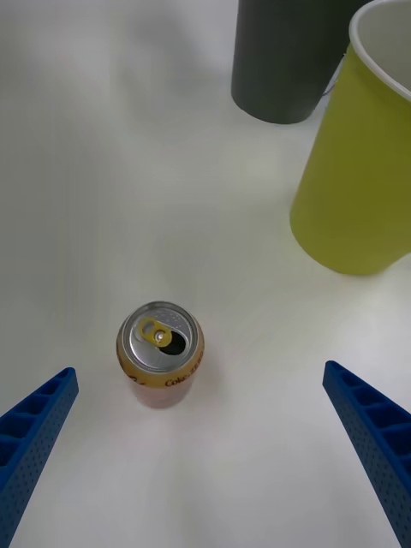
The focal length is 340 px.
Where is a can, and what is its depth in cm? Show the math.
Pixel: (163, 351)
Endpoints: (125, 372), (201, 331)
Span in the image = √((201 − 125)² + (372 − 331)²) = 86 px
Real span ≈ 6.2 cm
Distance = focal length × real span ÷ span in the image = 340 × 6.2 ÷ 86 = 24.5 cm
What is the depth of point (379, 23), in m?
0.322
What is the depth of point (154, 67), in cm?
63.8
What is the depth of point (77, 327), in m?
0.361
